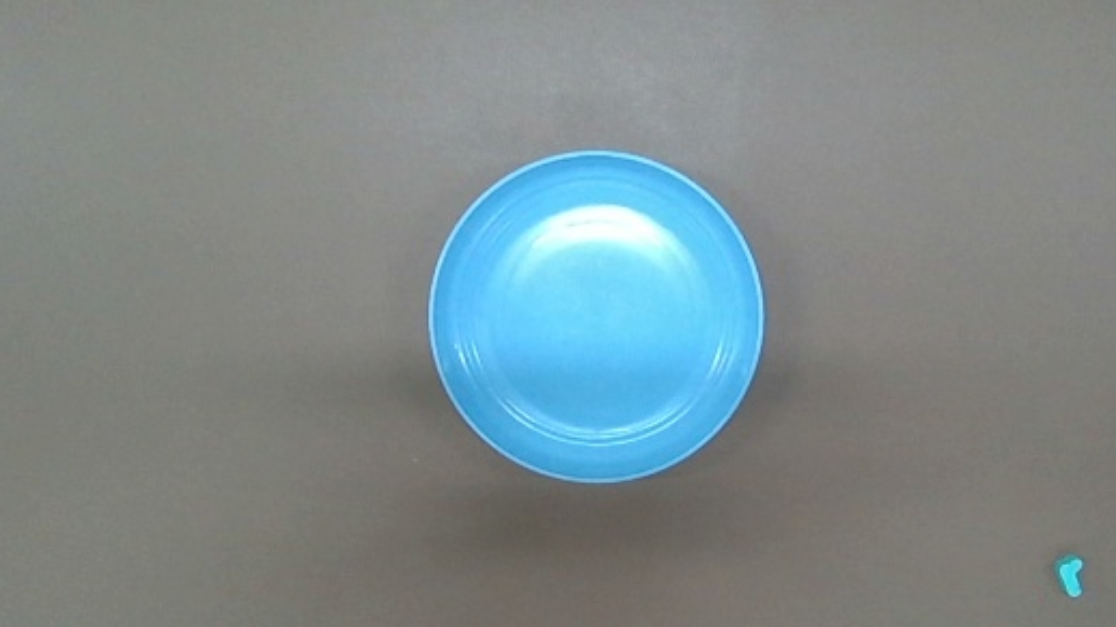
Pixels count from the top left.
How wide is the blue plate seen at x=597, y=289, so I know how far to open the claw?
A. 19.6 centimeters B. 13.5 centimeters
A.
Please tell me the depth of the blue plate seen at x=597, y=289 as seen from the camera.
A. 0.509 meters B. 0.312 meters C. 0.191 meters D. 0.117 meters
A.
